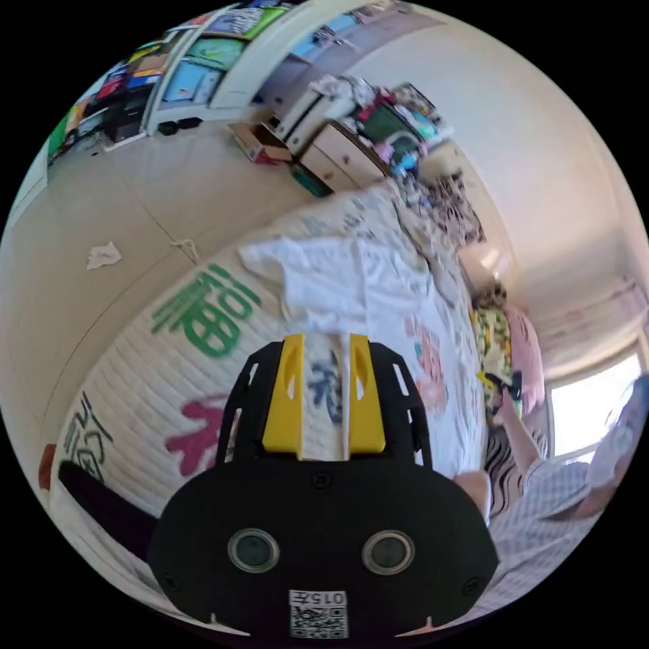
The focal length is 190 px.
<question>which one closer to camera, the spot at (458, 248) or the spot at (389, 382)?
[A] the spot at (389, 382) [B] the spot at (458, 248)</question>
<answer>A</answer>
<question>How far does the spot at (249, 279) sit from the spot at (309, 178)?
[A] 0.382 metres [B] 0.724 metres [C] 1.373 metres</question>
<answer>C</answer>
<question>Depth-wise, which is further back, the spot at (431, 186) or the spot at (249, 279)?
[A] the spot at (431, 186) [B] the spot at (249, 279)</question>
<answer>A</answer>
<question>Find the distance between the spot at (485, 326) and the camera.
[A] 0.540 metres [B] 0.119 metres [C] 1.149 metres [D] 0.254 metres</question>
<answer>C</answer>
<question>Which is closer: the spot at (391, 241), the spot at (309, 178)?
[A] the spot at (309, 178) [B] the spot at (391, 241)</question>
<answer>B</answer>
